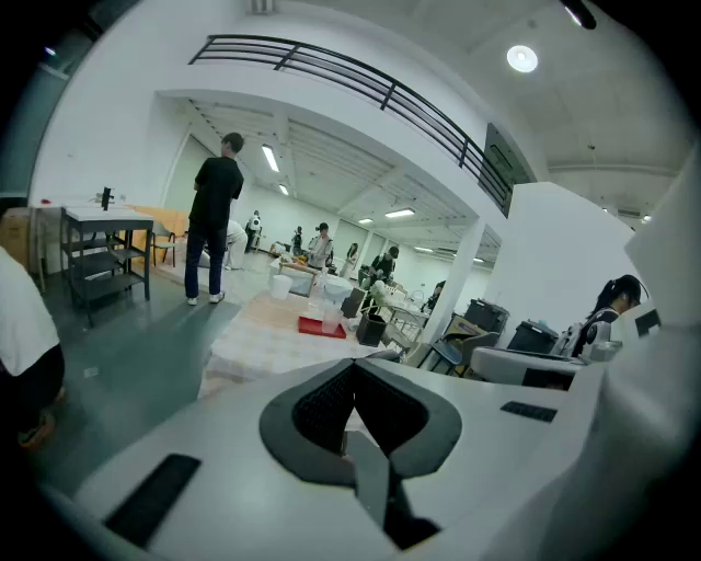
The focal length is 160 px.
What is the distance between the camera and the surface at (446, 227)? It's about 3.699 metres away.
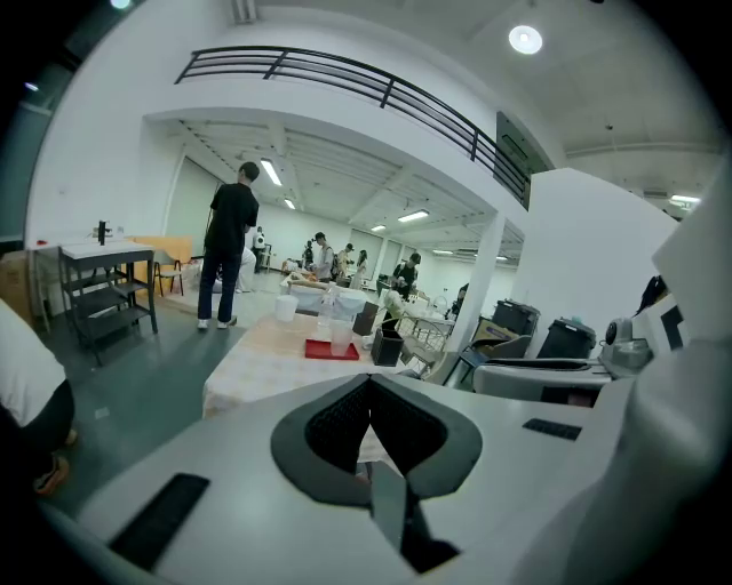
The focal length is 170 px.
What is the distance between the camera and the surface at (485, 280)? It's about 2.381 metres away.
